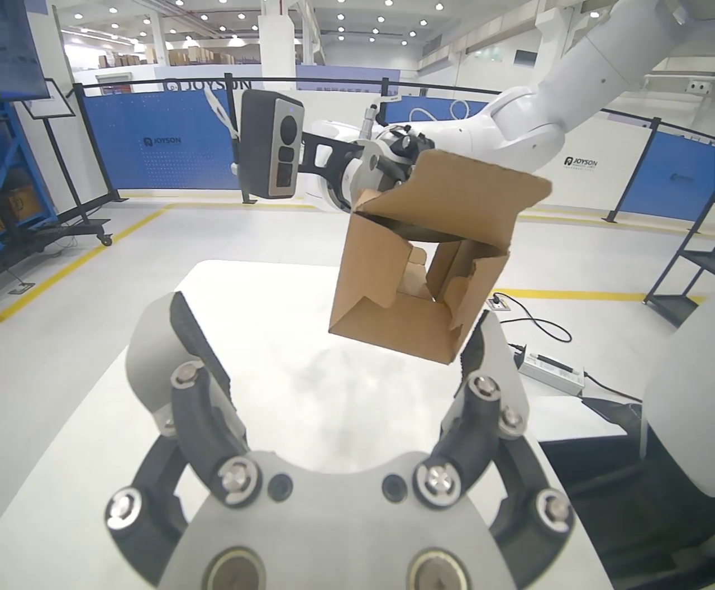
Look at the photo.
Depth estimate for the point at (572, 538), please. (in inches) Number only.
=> 9.6
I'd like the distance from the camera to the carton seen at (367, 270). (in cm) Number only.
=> 14.1
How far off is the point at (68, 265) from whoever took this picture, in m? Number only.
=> 1.765
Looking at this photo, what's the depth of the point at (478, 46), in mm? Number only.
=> 4266
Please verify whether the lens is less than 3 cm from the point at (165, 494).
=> no
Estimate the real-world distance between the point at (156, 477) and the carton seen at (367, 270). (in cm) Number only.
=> 11.6
